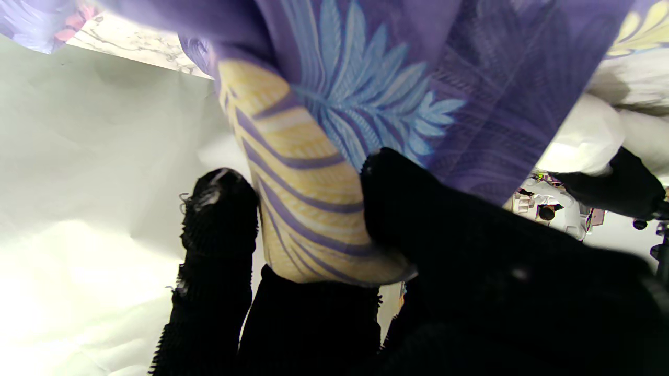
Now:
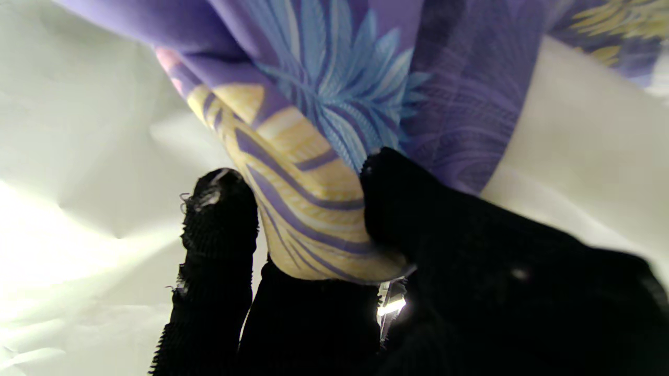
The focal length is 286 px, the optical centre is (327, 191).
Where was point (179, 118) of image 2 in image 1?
[222, 141]
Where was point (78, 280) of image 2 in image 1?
[152, 302]
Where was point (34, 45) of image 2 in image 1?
[93, 95]
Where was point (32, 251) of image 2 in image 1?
[112, 279]
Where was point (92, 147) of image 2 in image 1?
[151, 179]
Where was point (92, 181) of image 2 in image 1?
[154, 210]
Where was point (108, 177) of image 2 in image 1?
[168, 205]
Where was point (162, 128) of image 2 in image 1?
[208, 152]
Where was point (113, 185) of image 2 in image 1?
[172, 212]
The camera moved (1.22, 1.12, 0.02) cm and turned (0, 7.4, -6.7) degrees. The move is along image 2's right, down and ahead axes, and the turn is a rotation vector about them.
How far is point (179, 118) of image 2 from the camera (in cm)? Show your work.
Same point in image 1: (222, 141)
Lens distortion: small
Corrected for the turn = (222, 141) rotated by (0, -7.4, 6.7) degrees = (185, 123)
Shift in x = 185 − 179 = 6 px, too small to triangulate
Estimated depth ≈ 63.6 cm
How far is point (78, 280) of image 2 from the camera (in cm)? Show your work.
Same point in image 1: (152, 302)
Lens distortion: small
Corrected for the turn = (152, 302) rotated by (0, -7.4, 6.7) degrees = (83, 287)
Shift in y = 287 − 280 = 7 px, too small to triangulate
Estimated depth ≈ 51.5 cm
